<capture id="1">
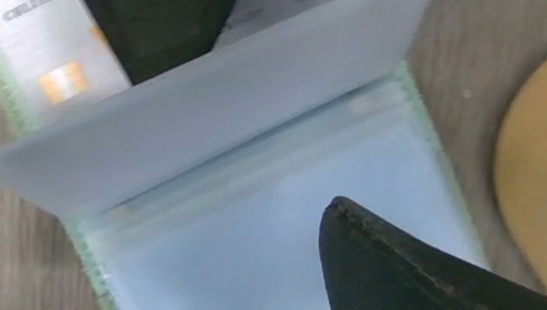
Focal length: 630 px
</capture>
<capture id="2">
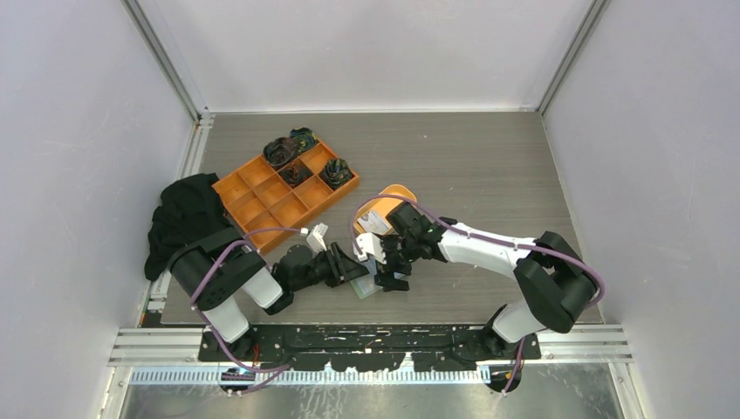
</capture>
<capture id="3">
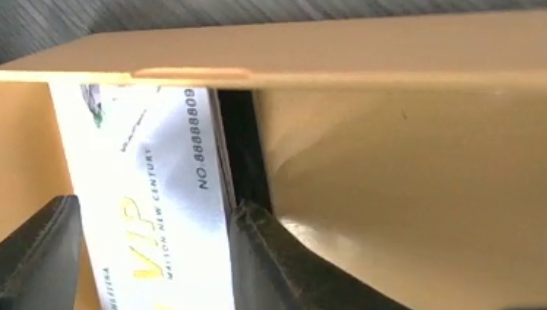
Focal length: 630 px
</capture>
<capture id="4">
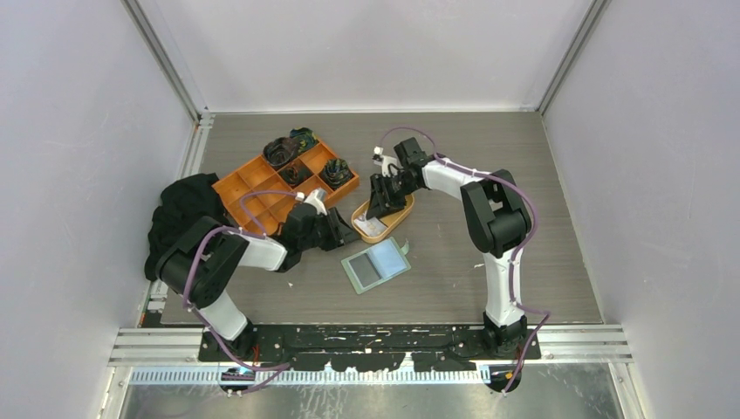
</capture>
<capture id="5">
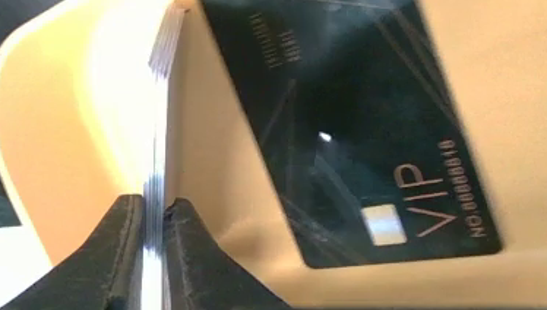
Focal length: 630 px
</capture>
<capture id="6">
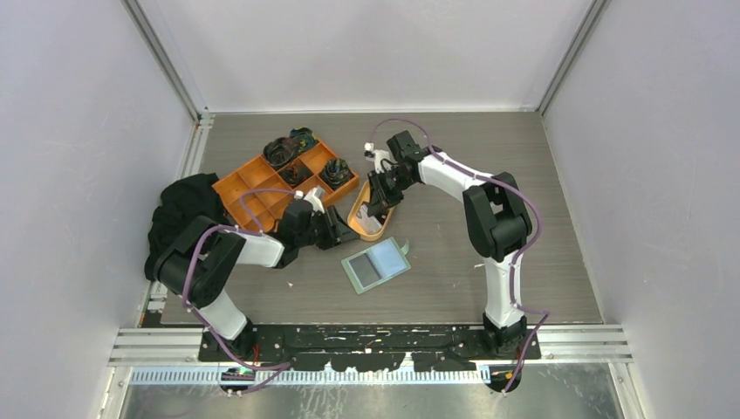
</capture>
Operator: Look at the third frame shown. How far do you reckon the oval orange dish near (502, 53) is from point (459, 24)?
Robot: 0.8 inches
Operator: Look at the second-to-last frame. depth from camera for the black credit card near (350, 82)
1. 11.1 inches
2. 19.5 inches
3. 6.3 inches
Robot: 3
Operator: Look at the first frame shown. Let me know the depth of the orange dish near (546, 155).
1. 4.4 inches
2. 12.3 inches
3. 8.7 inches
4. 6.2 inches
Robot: 4
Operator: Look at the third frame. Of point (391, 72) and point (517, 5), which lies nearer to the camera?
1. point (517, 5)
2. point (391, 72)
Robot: 2
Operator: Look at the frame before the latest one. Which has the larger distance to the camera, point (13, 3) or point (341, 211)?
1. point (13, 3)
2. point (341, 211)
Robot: 1
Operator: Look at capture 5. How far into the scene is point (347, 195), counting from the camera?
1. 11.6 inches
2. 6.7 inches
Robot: 2
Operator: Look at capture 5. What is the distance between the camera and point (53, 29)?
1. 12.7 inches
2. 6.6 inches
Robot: 2
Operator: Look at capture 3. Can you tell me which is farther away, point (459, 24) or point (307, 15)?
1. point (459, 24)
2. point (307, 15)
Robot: 2
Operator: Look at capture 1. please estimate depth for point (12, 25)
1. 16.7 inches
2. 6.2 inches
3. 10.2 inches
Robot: 2
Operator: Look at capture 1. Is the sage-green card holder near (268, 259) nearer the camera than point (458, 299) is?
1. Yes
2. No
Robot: 2
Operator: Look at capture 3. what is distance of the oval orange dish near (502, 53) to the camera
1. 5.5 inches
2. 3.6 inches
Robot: 2
